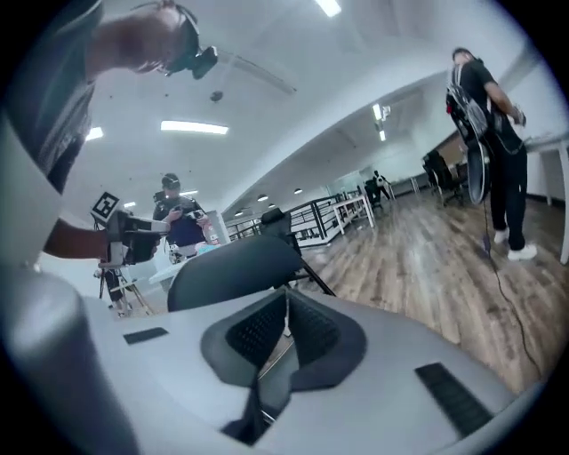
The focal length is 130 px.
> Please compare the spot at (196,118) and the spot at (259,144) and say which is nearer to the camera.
The spot at (196,118)
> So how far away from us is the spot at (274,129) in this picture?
Approx. 2.92m
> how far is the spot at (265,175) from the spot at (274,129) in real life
Approx. 1.26m
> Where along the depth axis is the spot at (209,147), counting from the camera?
Approx. 3.44m
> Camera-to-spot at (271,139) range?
Approx. 3.08m
